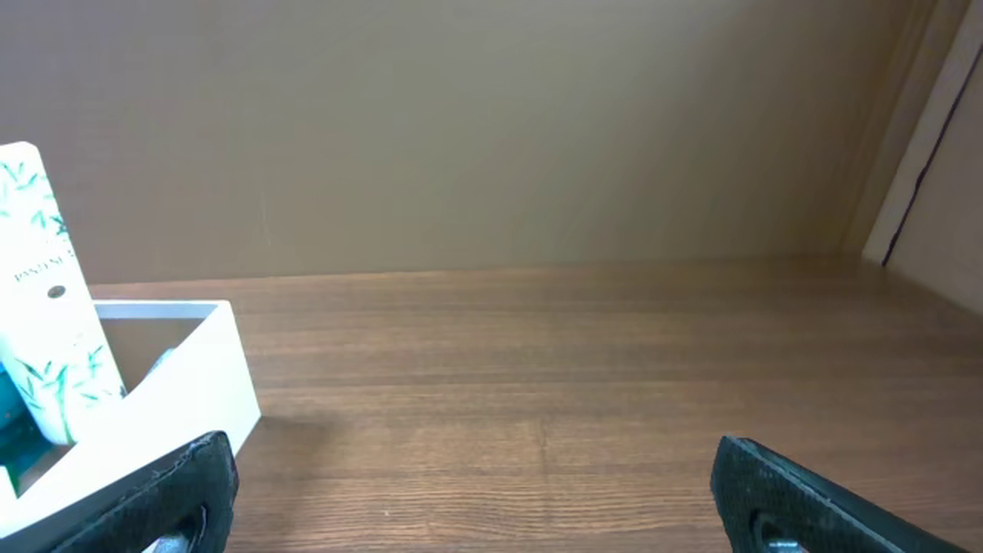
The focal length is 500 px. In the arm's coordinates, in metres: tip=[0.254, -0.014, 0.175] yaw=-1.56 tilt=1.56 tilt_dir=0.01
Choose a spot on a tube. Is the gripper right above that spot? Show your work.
Tube: pixel (46, 291)
Going straight down, the gripper lands: below the image
Offset right in the image ≈ -0.267 m
Offset up in the image ≈ 0.191 m
Image right, in the arm's axes = (cos(yaw), sin(yaw)) = (cos(-1.56), sin(-1.56)) = (0.011, -1.000)
Image up, in the arm's axes = (-sin(yaw), cos(yaw)) = (1.000, 0.011)
Move = offset right × image right + offset up × image up = -0.267 × (0.011, -1.000) + 0.191 × (1.000, 0.011) = (0.188, 0.269) m
Goal = tip + move = (0.254, -0.014) + (0.188, 0.269) = (0.442, 0.255) m
Distance to move = √(0.188² + 0.269²) = 0.328 m
Lined up (within 0.02 m)? 0.328 ≥ 0.02, so no
